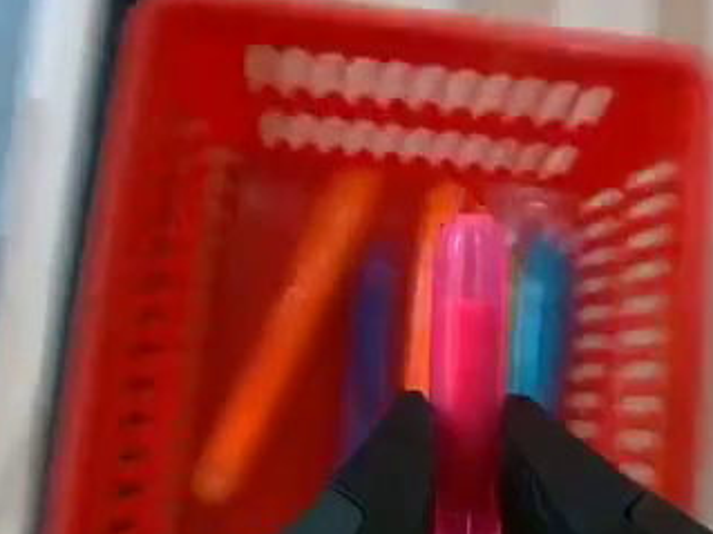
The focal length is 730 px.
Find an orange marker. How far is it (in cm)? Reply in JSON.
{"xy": [338, 226], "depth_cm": 18.6}
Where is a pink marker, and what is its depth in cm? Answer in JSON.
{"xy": [472, 251], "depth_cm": 10.0}
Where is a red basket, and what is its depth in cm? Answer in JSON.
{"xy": [278, 90], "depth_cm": 16.1}
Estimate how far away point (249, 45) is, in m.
0.149
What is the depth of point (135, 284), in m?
0.146
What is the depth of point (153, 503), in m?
0.161
